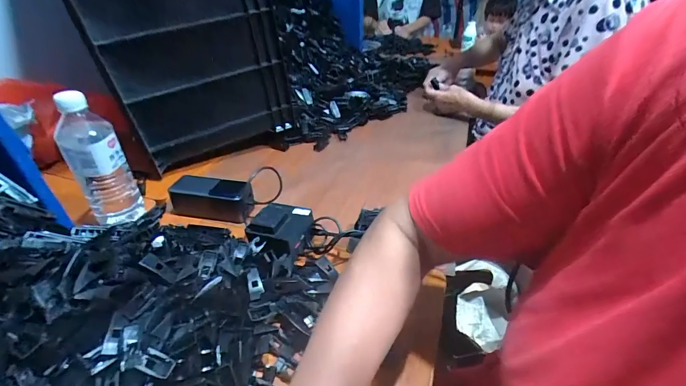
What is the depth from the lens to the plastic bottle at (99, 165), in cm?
52.3
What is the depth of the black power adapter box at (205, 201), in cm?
56.4
